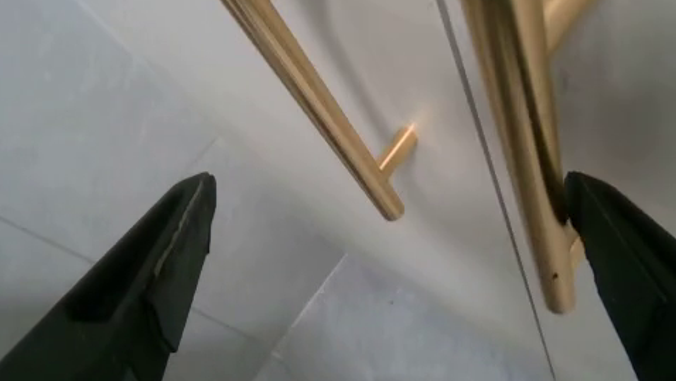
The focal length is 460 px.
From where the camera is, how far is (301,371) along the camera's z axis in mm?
803

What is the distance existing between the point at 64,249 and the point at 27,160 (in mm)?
109

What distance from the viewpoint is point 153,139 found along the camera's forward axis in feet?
1.726

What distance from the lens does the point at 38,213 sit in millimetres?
479

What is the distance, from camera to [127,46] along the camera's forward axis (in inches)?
18.31

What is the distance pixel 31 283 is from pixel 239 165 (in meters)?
0.261

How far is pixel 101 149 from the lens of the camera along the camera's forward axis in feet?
1.617

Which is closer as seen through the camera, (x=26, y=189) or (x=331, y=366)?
(x=26, y=189)

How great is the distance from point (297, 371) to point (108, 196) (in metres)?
0.462

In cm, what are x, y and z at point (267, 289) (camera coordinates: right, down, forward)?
(-10.8, 15.6, 73.6)

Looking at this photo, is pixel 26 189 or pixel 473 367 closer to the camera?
pixel 26 189

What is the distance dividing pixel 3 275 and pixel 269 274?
0.339 meters

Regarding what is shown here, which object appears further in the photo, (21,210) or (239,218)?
(239,218)

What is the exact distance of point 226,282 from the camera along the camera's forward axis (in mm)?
677

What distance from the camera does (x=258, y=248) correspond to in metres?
0.692

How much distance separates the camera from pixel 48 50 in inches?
16.77

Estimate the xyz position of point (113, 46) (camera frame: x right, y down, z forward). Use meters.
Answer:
(-0.216, -0.140, 0.460)

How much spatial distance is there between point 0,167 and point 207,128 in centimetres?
20.3

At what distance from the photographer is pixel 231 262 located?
2.195ft

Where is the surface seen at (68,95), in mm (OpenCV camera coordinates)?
(-255, -90, 452)

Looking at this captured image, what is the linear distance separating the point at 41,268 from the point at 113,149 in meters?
0.148
